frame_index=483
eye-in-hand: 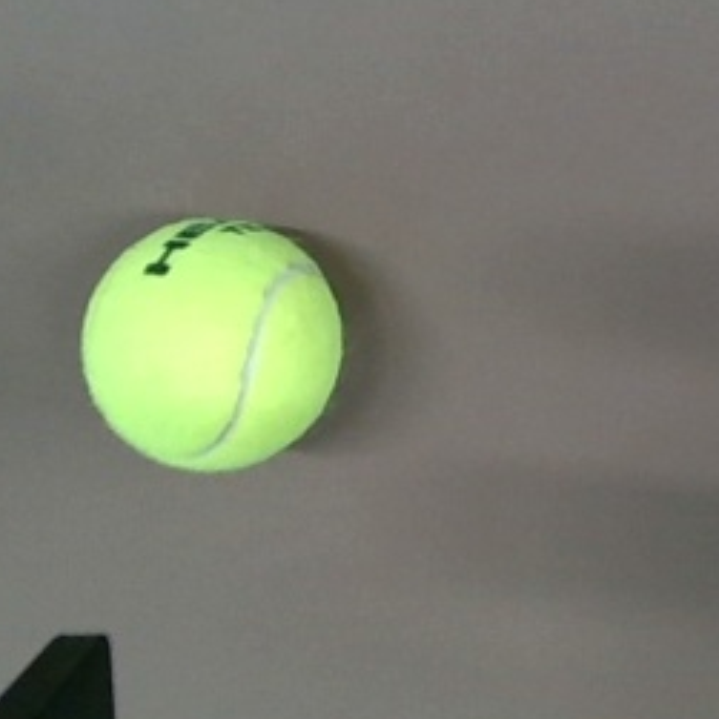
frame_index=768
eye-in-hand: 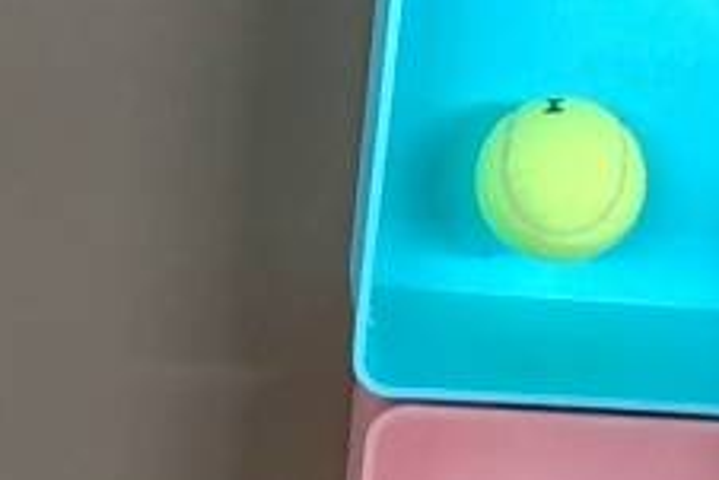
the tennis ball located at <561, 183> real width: 0.065m.
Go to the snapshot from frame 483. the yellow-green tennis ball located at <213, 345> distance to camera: 0.259m.
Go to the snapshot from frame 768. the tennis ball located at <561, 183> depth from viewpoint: 0.467m.
